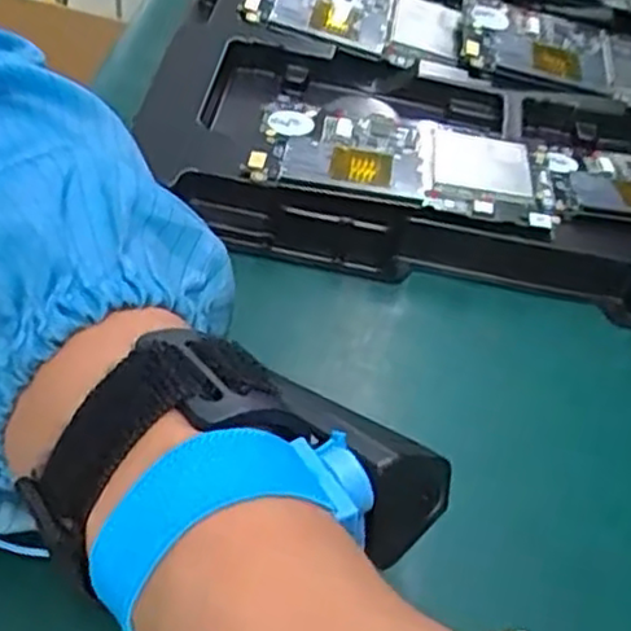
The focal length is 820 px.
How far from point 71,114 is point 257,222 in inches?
3.40

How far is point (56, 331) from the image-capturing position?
194mm

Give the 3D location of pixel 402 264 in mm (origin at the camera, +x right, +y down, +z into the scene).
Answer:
(35, -20, 336)

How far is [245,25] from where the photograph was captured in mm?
394

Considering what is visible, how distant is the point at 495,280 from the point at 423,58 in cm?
13.1

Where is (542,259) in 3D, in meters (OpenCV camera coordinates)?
(0.091, -0.022, 0.332)

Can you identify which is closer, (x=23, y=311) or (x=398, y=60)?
(x=23, y=311)

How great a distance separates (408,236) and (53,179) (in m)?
0.158

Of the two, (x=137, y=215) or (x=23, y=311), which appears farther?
(x=137, y=215)

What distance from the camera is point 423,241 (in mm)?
332

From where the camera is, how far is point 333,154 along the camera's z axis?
336mm

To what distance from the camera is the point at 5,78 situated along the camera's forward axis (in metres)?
0.264

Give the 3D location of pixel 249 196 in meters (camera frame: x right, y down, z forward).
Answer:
(-0.026, -0.047, 0.327)

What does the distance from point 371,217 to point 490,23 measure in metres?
0.168

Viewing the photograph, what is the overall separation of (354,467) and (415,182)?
0.578 ft

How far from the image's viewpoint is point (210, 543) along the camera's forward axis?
14.7cm

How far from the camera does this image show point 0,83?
263 millimetres

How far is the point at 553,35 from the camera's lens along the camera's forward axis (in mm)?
435

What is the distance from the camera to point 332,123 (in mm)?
359

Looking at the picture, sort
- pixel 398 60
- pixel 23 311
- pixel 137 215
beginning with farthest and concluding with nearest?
pixel 398 60
pixel 137 215
pixel 23 311

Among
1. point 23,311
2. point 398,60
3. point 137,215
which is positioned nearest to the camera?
point 23,311

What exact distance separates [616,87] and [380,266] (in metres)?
0.170
